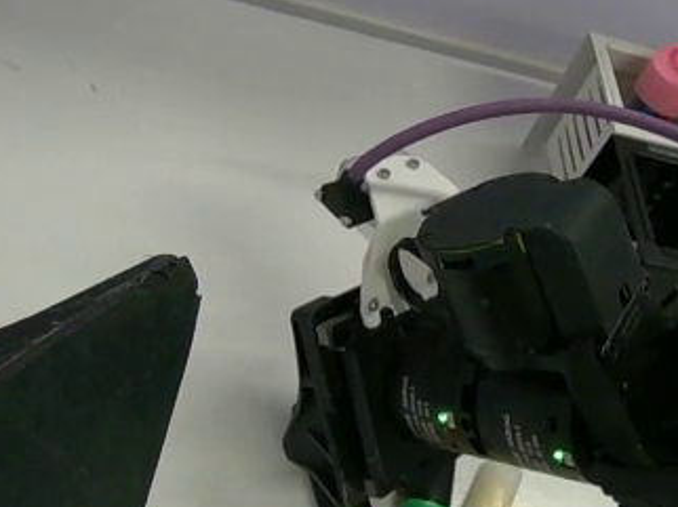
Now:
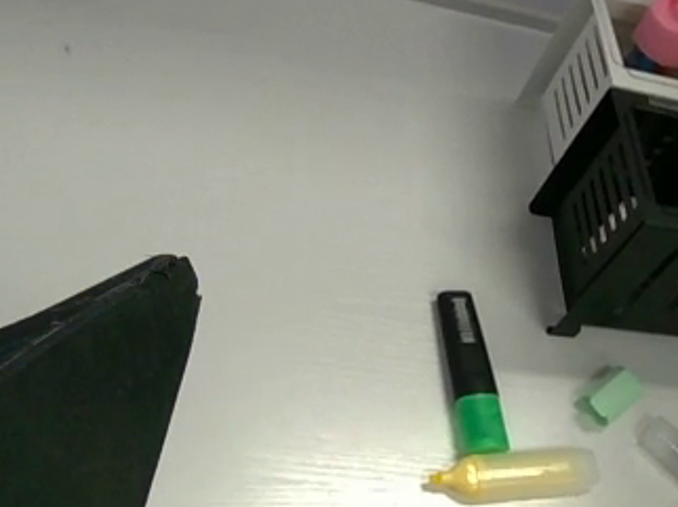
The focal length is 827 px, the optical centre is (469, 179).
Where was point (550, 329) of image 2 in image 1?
hidden
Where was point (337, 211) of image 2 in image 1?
[347, 248]
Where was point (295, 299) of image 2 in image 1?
hidden
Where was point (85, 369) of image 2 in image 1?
on the gripper
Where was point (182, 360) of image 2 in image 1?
on the gripper
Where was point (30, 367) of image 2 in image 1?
on the gripper
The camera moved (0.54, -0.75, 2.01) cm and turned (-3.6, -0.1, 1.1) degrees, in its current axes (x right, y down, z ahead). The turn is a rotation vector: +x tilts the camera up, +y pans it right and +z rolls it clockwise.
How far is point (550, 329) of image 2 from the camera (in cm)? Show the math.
Match in image 1: hidden, so can't triangulate
Estimated depth ≈ 53.6 cm
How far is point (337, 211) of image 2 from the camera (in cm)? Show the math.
Match in image 1: (347, 248)
Lens distortion: small
With the camera's turn undone = (347, 248) rotated by (3.6, 0.1, -1.1) degrees = (350, 198)
Disparity in x = 350 - 337 = 13 px
Pixels from centre = 350 - 469 = -119 px
Depth = (focal length × move right - pixels from centre × move ahead) / disparity = (827 × 0.54 - (-119) × 2.01) / 13 = (446.58 - (-239.19)) / 13 = 685.77 / 13 = 52.8 cm
